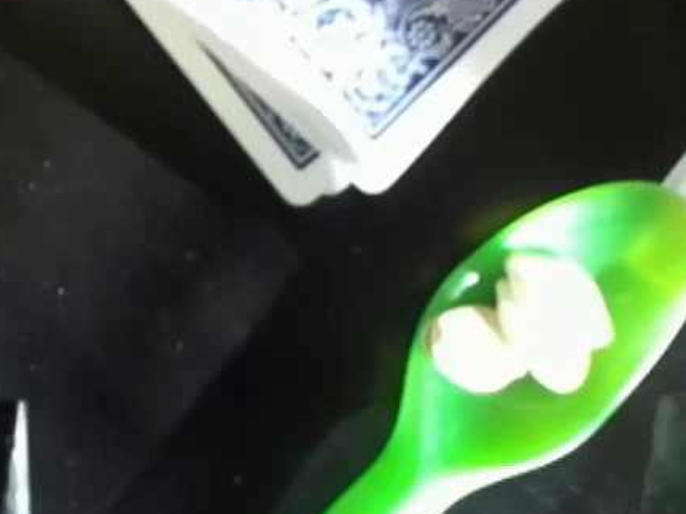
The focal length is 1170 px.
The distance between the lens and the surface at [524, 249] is 7 in.
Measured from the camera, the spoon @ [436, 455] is 7 in away.
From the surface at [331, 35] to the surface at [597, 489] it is 3 in.
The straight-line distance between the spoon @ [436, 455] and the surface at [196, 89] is 3 in.
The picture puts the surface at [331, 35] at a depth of 7 in.
